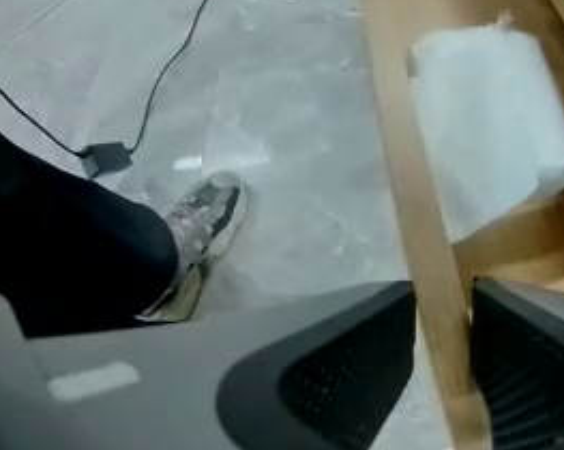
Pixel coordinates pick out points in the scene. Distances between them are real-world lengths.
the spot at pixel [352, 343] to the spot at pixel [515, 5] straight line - 29.2 centimeters
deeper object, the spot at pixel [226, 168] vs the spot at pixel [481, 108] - the spot at pixel [226, 168]
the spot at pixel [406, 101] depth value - 12.2 centimeters
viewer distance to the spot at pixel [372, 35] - 13.4 centimeters
